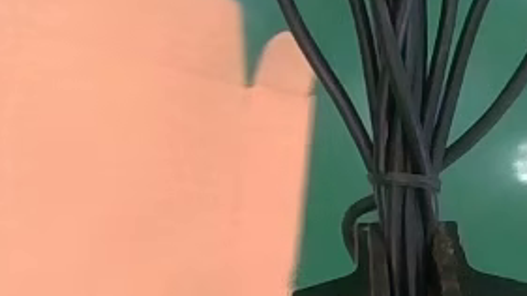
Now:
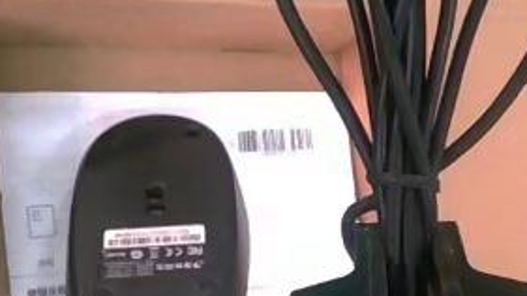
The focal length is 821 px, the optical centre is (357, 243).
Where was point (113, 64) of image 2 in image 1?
out of view
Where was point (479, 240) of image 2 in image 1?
out of view
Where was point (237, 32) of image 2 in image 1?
out of view
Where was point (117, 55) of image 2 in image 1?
out of view
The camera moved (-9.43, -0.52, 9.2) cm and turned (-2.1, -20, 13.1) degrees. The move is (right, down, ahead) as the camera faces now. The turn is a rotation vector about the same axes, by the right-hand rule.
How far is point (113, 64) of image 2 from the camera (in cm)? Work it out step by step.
In image 1: out of view, so can't triangulate
Estimated depth ≈ 32.8 cm
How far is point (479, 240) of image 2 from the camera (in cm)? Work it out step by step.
In image 1: out of view, so can't triangulate
Estimated depth ≈ 34.6 cm
